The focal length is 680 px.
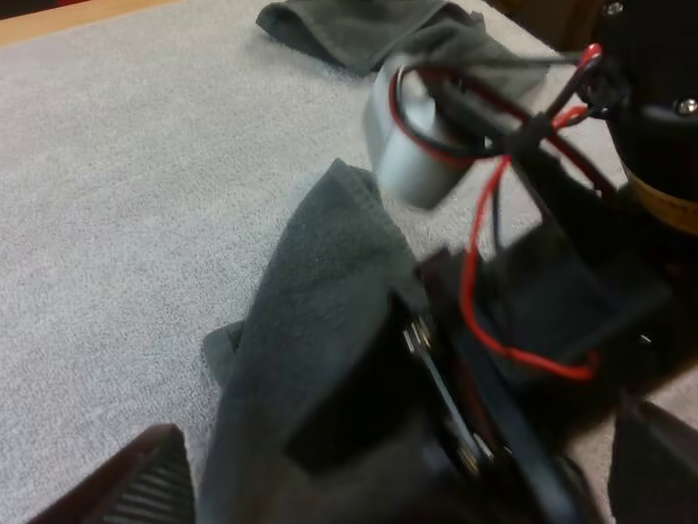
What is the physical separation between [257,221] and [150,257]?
8.4cm

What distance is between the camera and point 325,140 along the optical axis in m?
0.592

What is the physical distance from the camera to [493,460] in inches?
7.40

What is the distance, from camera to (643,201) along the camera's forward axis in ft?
0.593

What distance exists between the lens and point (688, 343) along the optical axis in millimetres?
191

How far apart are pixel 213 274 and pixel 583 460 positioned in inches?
10.84

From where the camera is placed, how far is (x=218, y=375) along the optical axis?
0.433m

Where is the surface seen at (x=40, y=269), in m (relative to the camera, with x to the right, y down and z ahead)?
(-0.206, 0.005, 0.464)

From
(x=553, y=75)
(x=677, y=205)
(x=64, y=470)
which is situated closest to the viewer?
(x=677, y=205)

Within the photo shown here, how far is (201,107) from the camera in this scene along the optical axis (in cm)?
59.4

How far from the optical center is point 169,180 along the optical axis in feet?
1.751

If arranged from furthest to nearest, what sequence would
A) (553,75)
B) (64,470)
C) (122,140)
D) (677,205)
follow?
(553,75), (122,140), (64,470), (677,205)

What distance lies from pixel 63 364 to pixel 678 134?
37.6cm

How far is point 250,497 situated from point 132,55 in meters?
0.427

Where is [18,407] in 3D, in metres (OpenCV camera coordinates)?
(-0.192, 0.085, 0.402)

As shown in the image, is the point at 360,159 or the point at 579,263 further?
the point at 360,159

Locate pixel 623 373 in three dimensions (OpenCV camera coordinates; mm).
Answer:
(78, 32, 193)

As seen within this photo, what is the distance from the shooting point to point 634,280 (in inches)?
7.14

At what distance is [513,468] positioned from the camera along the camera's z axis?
183 mm

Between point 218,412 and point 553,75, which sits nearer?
point 218,412

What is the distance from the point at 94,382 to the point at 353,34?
408 millimetres

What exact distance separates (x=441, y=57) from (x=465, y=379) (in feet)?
1.695

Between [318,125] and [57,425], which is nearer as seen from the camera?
[57,425]
